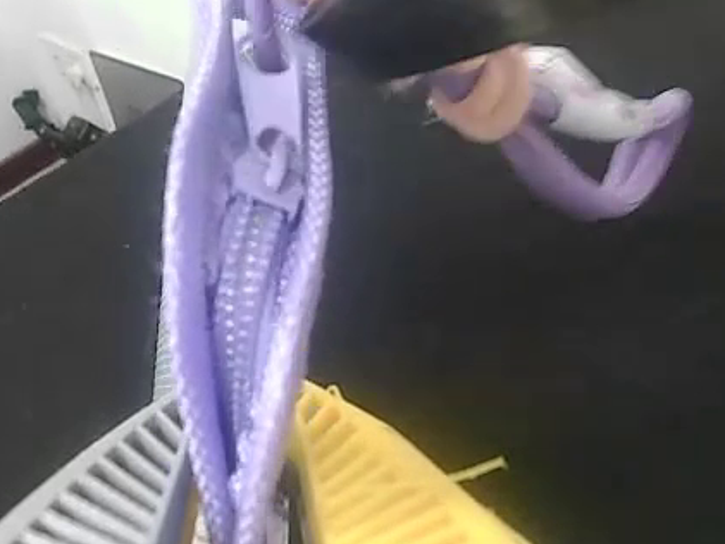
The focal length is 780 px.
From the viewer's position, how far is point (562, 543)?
0.27m

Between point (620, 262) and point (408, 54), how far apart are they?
0.903 feet

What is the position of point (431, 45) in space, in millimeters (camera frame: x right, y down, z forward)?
(10, -33, 113)

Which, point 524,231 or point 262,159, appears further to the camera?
point 524,231

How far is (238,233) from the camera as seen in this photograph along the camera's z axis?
4.48 inches

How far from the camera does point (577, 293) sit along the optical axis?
35.6 centimetres

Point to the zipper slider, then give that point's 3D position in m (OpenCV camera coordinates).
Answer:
(260,167), at (-0.015, -0.016, 0.116)

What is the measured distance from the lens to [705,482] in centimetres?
28.2

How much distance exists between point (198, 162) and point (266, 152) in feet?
0.03

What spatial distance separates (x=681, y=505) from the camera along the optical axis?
10.93 inches

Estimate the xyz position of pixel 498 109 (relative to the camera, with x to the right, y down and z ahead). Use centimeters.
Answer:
(2.3, -2.8, 13.6)

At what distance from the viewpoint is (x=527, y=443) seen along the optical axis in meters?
0.30

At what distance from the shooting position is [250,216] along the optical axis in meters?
0.12

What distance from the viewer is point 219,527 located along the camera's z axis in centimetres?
10.7

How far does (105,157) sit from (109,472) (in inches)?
16.44

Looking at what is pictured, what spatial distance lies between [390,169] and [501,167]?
62 mm

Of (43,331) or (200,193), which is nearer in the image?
(200,193)

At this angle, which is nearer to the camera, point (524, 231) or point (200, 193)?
point (200, 193)
